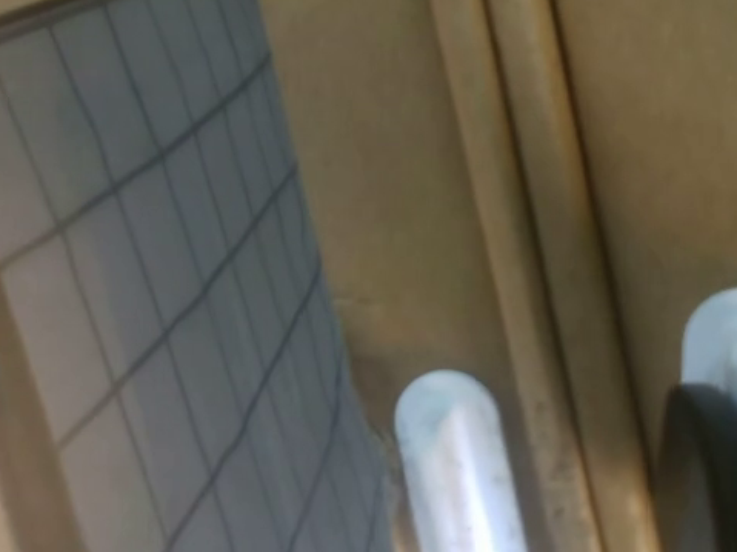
Operator: Looking at this photo, what's the depth of point (x=670, y=129) (meters)? Digits only.
Robot: 0.117
Operator: Looking at this photo, what's the depth of point (x=523, y=97) (meters)? Digits only.
Robot: 0.123
Operator: Looking at this photo, what's the depth of point (x=702, y=228) (meters)? Digits only.
Robot: 0.119
Operator: Looking at this photo, what's the depth of point (x=577, y=425) (meters)? Digits only.
Robot: 0.135
Operator: Looking at this photo, what's the depth of point (x=540, y=334) (meters)? Digits only.
Robot: 0.133
Operator: Looking at this photo, what's the depth of point (x=450, y=334) (meters)? Digits only.
Robot: 0.139
